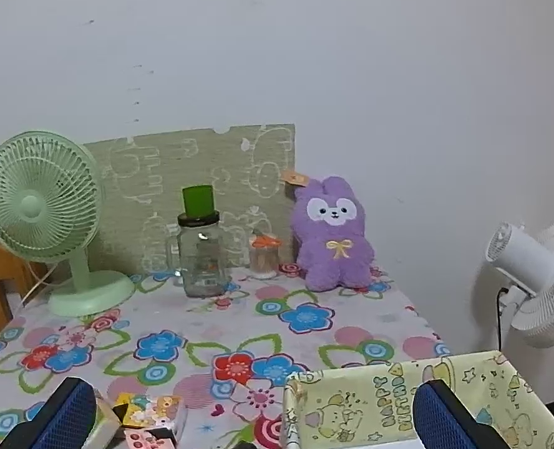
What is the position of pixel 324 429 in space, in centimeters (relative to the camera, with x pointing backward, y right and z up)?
(-28.4, 4.2, -16.8)

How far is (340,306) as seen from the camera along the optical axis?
0.59 meters

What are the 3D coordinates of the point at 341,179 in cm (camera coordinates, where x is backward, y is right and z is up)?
(-73.6, 12.5, 8.8)

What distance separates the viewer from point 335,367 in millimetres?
435

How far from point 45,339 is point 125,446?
0.29 m

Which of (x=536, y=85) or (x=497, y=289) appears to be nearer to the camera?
(x=536, y=85)

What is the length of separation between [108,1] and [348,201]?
615 millimetres

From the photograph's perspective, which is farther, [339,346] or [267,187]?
[267,187]

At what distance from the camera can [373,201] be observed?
30.27 inches

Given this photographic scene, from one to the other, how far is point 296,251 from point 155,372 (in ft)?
1.37

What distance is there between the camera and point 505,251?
2.141 feet

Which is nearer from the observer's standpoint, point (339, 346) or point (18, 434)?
point (18, 434)

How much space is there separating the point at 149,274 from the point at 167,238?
85 millimetres

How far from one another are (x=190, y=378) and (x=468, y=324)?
2.445ft

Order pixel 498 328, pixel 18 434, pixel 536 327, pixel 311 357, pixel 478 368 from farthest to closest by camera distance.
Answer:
pixel 498 328, pixel 536 327, pixel 311 357, pixel 478 368, pixel 18 434

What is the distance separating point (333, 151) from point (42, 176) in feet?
1.71

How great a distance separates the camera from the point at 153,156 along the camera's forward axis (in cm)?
71.1

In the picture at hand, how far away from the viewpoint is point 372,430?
0.935ft

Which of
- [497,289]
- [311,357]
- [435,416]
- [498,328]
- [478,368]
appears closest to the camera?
[435,416]

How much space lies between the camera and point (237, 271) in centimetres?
75.1

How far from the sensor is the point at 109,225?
734mm

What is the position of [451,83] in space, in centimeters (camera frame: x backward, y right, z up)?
(-71.9, 36.9, 30.8)

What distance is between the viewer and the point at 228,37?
666 mm
